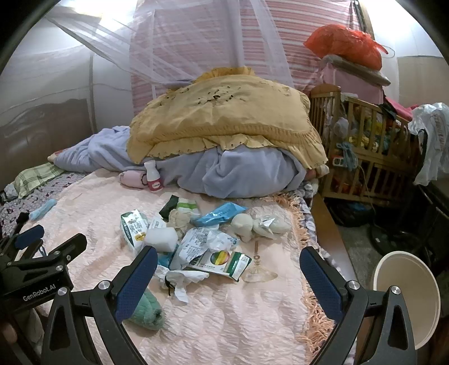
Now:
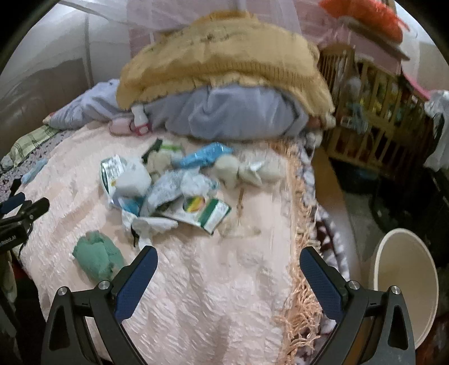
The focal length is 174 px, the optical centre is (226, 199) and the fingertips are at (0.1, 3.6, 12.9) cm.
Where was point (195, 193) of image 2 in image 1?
[221, 248]
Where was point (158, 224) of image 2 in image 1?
[194, 276]
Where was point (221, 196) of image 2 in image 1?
[240, 249]
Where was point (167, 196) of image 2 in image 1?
[196, 252]
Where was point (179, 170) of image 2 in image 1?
[201, 228]
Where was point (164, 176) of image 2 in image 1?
[189, 233]
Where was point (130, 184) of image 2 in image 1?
[162, 241]
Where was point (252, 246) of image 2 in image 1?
[273, 287]
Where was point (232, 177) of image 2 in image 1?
[248, 232]
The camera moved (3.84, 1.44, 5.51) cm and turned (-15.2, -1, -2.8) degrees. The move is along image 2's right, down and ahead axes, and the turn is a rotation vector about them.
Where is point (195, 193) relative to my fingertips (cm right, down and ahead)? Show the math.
Same point in image 1: (221, 248)
Lens distortion: small
Without the rotation = (221, 248) rotated by (15.2, 1, 2.8) degrees = (223, 200)
Parallax in x = 223 - 195 = 28 px
Pixels from centre = 223 - 226 = -3 px
Depth = (focal length * move right - pixels from centre * move ahead) / parallax = (174 * 3.84 - (-3) * 5.51) / 28 = (668.16 - (-16.53)) / 28 = 684.69 / 28 = 24.5 cm
Right of the camera = (x - centre x) * depth / focal length = (195 - 226) * 24.5 / 174 = -4.4 cm
Down from the camera = (y - centre y) * depth / focal length = (193 - 199) * 24.5 / 174 = -0.8 cm
Offset = (right, down, depth) - fingertips = (-4.4, -0.8, 24.5) - (0.1, 3.6, 12.9) = (-4.5, -4.4, 11.6) cm
Would the fingertips close on that exact spot? no
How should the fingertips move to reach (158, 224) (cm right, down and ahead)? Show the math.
Same point in image 1: (194, 276)
Lens distortion: small
Without the rotation = (194, 276) rotated by (15.2, 1, 2.8) degrees = (197, 224)
Parallax in x = 197 - 158 = 39 px
Pixels from centre = 197 - 226 = -29 px
Depth = (focal length * move right - pixels from centre * move ahead) / parallax = (174 * 3.84 - (-29) * 5.51) / 39 = (668.16 - (-159.79)) / 39 = 827.95 / 39 = 21.2 cm
Right of the camera ~ -8.8 cm
Down from the camera ~ 3.3 cm
Offset = (right, down, depth) - fingertips = (-8.8, 3.3, 21.2) - (0.1, 3.6, 12.9) = (-8.9, -0.3, 8.3) cm
Would the fingertips close on that exact spot? no
